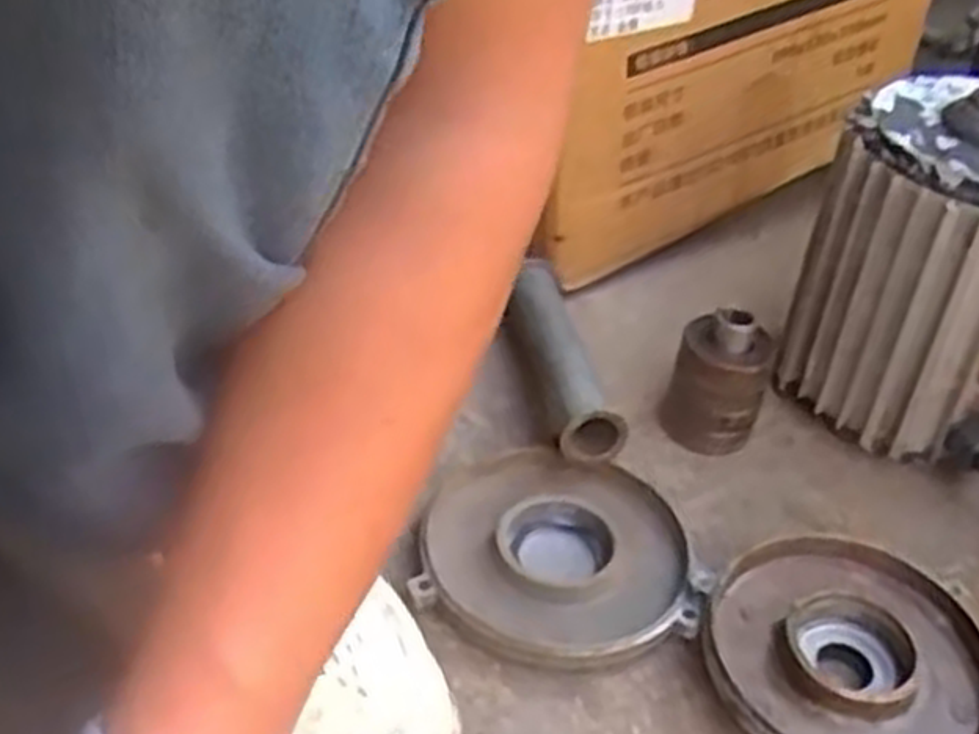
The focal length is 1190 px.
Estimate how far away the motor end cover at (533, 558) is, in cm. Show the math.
Endpoints: (406, 583), (691, 583)
Actual span ≈ 13.9 cm
Apparent span = 691 − 406 = 285 px
Depth = focal length × actual span ÷ apparent span = 1190 × 13.9 ÷ 285 = 58.0 cm
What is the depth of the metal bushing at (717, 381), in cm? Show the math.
Endpoints: (740, 309), (697, 453)
Actual span ≈ 8.3 cm
Apparent span = √((740 − 697)² + (453 − 309)²) = 150 px
Depth = focal length × actual span ÷ apparent span = 1190 × 8.3 ÷ 150 = 65.8 cm
